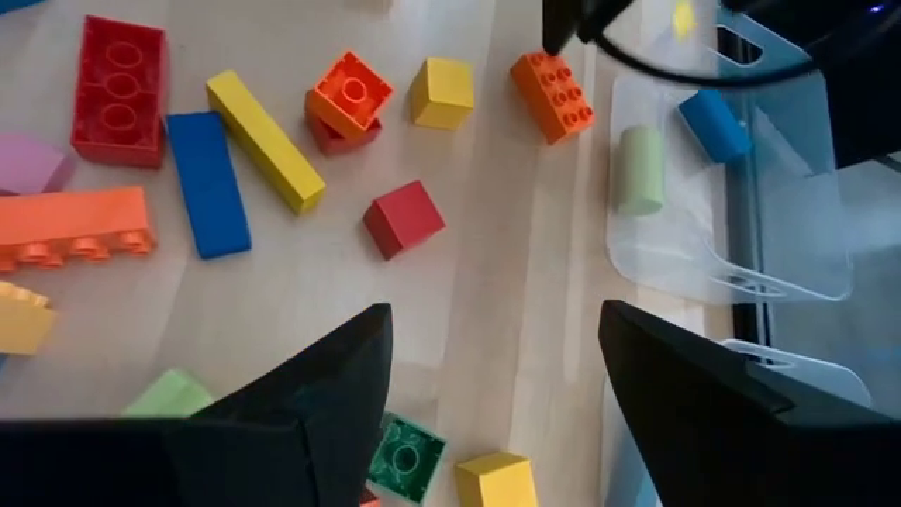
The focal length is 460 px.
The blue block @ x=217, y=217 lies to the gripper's left.
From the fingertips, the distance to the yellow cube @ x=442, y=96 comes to 19.8 cm.
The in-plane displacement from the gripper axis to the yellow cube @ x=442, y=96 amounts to 1.7 cm left and 4.9 cm up.
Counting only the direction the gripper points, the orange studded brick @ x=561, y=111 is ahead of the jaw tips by 23.9 cm.
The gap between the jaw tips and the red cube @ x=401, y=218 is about 14.2 cm.
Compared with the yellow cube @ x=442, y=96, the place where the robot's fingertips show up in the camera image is lower.
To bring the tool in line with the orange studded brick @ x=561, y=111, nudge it right.
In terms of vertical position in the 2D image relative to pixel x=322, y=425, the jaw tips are further up.
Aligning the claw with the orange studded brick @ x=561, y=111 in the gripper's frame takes 6.5 cm right and 3.7 cm up.
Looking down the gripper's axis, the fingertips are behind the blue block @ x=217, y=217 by 11.7 cm.
